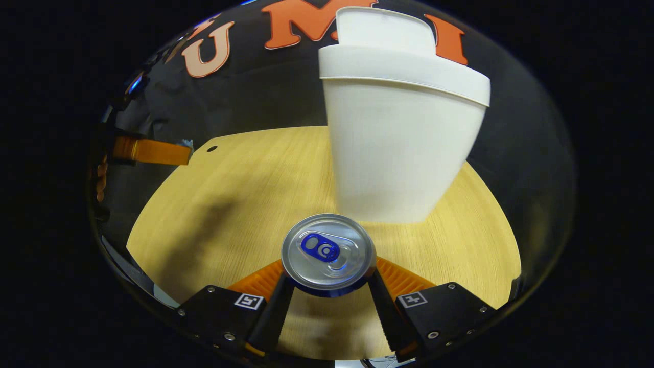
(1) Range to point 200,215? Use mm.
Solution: 241 mm
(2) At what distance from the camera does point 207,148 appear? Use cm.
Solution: 47.0 cm
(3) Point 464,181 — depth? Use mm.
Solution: 302 mm
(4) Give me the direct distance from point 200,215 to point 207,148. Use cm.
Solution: 38.0 cm
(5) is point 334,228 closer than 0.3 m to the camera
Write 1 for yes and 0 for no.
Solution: 1
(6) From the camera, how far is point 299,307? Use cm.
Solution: 13.6 cm
